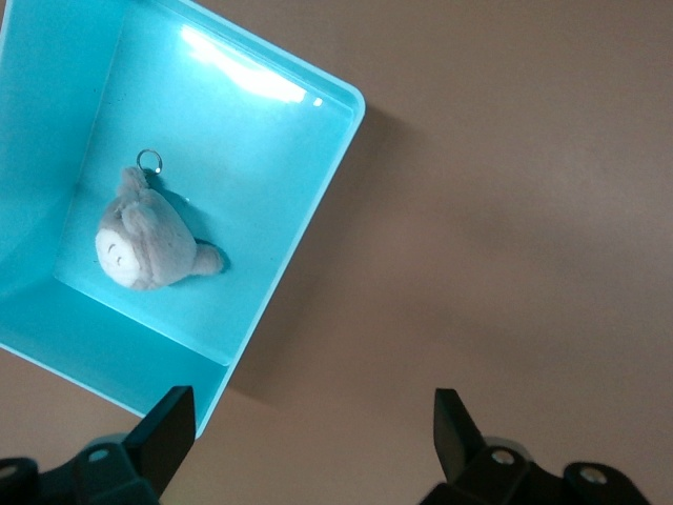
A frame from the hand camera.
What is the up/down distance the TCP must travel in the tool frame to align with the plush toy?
In the tool frame, the up-or-down offset from the tool line to the plush toy is 0.053 m up.
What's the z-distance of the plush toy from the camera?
The camera sees the plush toy at a depth of 0.339 m.
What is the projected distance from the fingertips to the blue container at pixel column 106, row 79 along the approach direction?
Moving straight along its axis, the tool tip reaches the level of the blue container after 0.225 m.
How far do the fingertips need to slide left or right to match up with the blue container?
In the left-right direction, the blue container is displaced from the claw by 0.204 m to the left.
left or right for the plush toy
The side of the gripper that the plush toy is on is the left.
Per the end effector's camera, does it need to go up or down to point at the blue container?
Seen from the hand camera, aiming at the blue container calls for a shift up.
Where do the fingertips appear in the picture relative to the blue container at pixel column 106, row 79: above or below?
The fingertips appear below the blue container at pixel column 106, row 79 in the picture.
